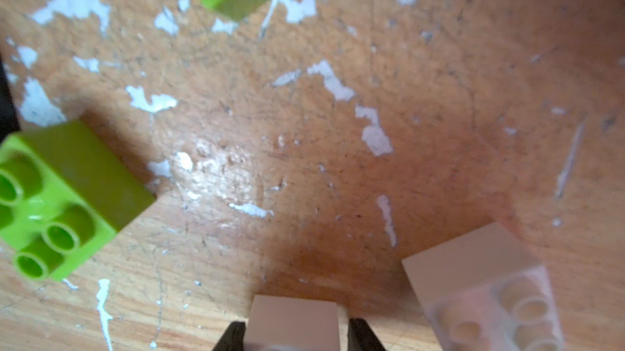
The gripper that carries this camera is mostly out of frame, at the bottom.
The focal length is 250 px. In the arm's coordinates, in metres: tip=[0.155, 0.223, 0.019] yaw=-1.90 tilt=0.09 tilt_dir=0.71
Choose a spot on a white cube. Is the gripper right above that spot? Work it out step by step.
White cube: at (292, 337)
Going straight down, the gripper lands at: (299, 334)
Gap right in the image ≈ -0.001 m
Gap up in the image ≈ 0.009 m
Image right, in the arm's axes = (cos(yaw), sin(yaw)) = (cos(-1.90), sin(-1.90)) = (-0.323, -0.946)
Image up, in the arm's axes = (-sin(yaw), cos(yaw)) = (0.946, -0.323)
Move = gap right * image right + gap up * image up = -0.001 * (-0.323, -0.946) + 0.009 * (0.946, -0.323) = (0.009, -0.002) m
Goal = tip + move = (0.155, 0.223) + (0.009, -0.002) = (0.164, 0.221) m
Length of the move = sqrt(0.009^2 + (-0.002)^2) = 0.009 m
Lined up (within 0.02 m)? 0.009 < 0.02, so yes
